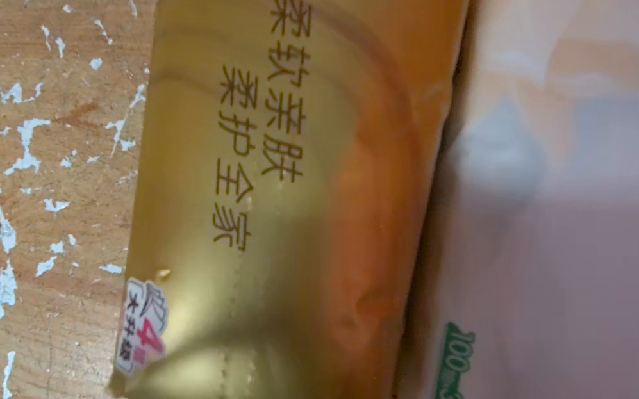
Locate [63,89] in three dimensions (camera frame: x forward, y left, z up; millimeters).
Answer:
(195, 125, 51)

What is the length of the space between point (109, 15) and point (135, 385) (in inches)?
6.44

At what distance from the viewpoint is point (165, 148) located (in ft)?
0.367

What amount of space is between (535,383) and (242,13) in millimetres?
115

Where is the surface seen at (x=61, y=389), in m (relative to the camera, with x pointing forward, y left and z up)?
(0.185, 0.127, -0.087)

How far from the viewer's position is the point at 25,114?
0.642 feet

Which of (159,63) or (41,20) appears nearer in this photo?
(159,63)

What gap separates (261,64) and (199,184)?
0.032m

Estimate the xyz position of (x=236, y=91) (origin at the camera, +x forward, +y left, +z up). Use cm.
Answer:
(11.0, 2.2, 2.5)

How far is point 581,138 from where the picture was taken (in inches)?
4.83

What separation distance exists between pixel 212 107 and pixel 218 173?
1.6 centimetres

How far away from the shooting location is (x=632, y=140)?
12.2 centimetres

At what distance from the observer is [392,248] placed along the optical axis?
0.113 m

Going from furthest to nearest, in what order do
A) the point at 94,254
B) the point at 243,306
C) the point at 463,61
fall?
the point at 94,254 → the point at 463,61 → the point at 243,306

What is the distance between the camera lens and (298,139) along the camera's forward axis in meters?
0.107

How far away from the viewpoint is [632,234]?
0.120 m

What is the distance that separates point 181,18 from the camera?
0.115 m

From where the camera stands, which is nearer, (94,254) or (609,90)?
(609,90)

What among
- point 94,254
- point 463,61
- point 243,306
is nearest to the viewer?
point 243,306

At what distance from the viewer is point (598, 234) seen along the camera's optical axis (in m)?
0.121

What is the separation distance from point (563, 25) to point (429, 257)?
6.3 centimetres

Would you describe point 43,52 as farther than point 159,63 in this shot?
Yes

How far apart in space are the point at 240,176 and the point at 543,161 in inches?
3.02
